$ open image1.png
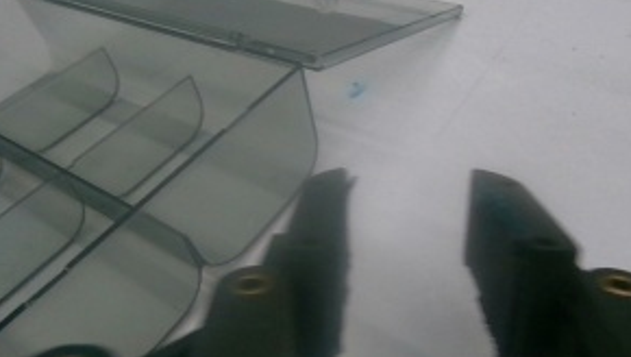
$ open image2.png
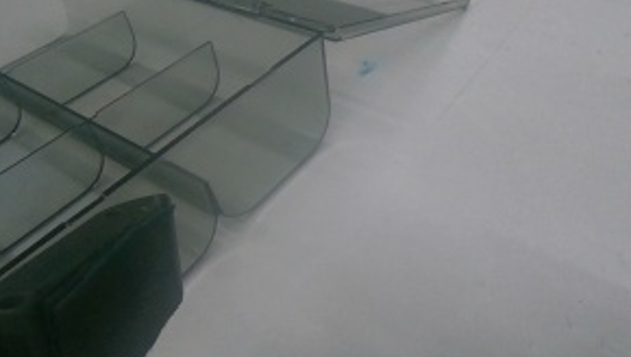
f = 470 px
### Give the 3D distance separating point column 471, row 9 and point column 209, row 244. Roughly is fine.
~186 mm

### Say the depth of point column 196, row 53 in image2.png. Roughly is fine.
~203 mm

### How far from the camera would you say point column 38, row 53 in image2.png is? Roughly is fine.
~268 mm

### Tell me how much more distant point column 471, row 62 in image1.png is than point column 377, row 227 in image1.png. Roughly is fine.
~55 mm

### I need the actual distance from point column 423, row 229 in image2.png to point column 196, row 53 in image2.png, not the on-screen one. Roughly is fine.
~119 mm

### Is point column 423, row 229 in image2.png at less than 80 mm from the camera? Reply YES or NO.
NO

